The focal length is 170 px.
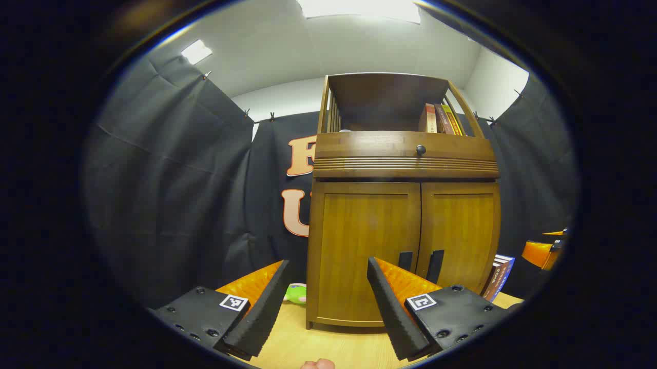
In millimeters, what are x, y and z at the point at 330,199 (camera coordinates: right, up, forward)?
(6, -39, 424)

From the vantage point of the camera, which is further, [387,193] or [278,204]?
[278,204]

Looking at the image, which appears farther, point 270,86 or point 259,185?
point 270,86

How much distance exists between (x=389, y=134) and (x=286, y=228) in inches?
34.65

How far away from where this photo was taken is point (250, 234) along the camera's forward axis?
0.964 m

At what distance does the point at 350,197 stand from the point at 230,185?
83.8 cm

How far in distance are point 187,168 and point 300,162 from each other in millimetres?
694

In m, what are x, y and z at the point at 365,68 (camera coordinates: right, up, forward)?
(0.500, 1.800, 1.633)

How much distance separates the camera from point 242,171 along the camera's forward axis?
1.043 meters

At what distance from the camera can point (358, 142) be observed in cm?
44.3

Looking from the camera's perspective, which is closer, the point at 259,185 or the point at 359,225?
the point at 359,225

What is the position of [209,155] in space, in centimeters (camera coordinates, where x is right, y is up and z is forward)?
(-66.3, 19.8, 72.7)

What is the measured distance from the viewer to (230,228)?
848 mm

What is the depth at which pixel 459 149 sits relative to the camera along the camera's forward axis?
0.360 m

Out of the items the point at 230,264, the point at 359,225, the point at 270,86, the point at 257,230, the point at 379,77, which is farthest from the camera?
the point at 270,86

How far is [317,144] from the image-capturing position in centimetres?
47.2

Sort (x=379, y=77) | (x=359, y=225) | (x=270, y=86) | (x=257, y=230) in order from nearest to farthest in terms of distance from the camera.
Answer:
(x=359, y=225), (x=379, y=77), (x=257, y=230), (x=270, y=86)

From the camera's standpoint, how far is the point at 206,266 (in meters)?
0.586

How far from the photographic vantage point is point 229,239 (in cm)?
81.3

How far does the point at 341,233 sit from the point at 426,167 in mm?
294

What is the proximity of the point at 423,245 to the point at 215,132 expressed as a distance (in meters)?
1.153

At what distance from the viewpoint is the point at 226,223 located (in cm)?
82.8

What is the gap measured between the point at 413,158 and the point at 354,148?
16.5cm
